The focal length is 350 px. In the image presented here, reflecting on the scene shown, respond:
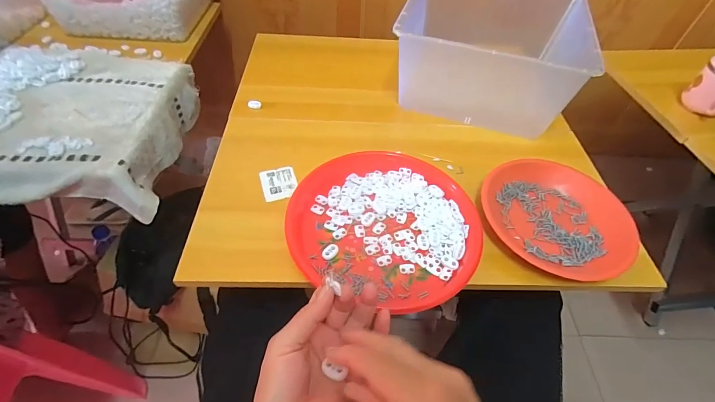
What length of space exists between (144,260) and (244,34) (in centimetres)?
65.2

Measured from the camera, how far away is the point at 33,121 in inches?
20.92

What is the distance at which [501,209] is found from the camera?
49.1 cm

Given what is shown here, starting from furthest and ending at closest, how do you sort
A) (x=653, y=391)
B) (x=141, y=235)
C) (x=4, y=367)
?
(x=653, y=391), (x=141, y=235), (x=4, y=367)

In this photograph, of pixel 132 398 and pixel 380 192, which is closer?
pixel 380 192

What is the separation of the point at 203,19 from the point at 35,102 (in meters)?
0.365

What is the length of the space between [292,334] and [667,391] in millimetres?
1021

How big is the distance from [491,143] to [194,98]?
57.3 centimetres

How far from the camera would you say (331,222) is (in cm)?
45.7

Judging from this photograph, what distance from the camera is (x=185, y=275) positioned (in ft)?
1.365

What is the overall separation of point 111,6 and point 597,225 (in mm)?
891

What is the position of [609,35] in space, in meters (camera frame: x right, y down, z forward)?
(0.664, -0.436, 0.925)

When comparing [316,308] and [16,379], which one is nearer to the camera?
[316,308]

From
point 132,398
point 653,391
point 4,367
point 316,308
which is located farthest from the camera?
point 653,391

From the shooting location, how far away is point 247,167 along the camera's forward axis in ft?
1.843

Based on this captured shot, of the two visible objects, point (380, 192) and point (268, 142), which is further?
point (268, 142)

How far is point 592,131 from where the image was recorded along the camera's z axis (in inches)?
49.49

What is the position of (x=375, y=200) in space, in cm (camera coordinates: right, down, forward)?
(2.4, -0.1, 48.0)

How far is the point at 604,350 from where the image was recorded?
878 mm

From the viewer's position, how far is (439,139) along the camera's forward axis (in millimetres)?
675

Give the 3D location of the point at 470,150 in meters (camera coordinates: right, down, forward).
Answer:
(0.213, -0.096, 0.666)

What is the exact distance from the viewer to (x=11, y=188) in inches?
18.80

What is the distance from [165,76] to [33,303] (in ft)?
1.762
